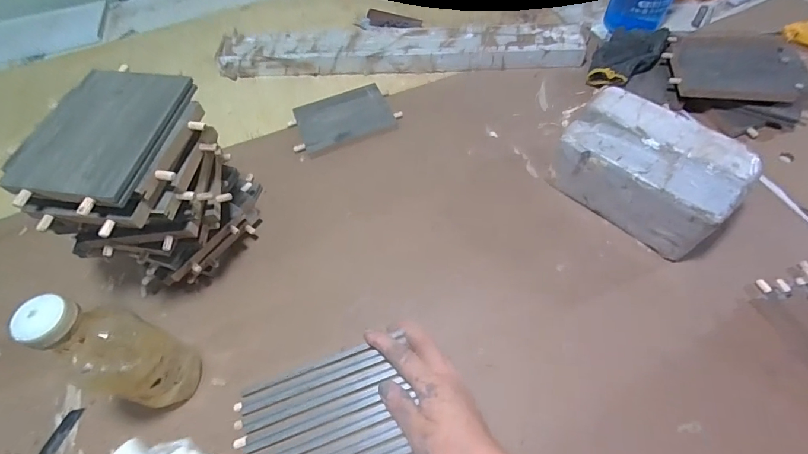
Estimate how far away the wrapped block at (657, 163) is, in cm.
52.3
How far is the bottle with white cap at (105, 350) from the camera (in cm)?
38.9
